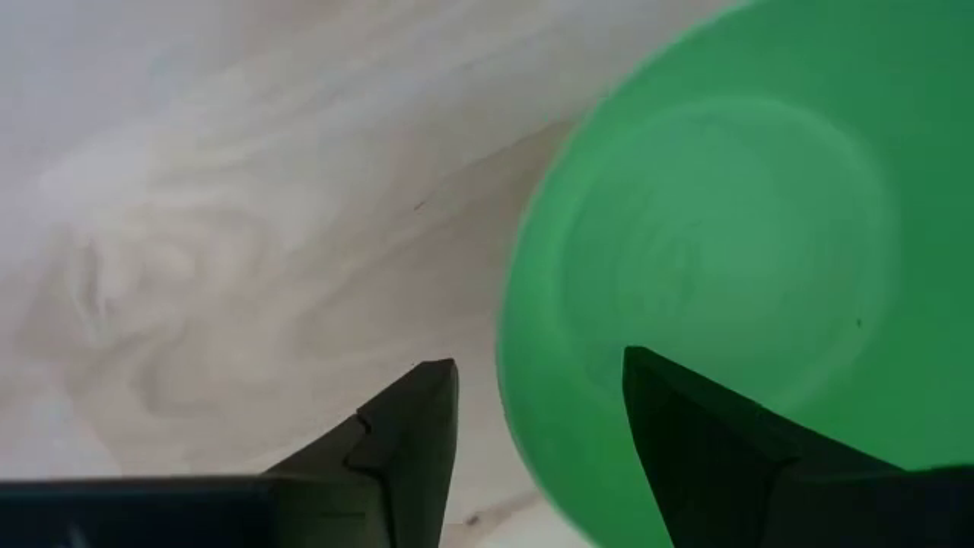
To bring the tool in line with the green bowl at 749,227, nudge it right.
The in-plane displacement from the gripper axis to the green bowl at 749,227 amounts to 5.7cm to the right and 2.5cm up.
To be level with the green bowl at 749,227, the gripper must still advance 2.8cm.
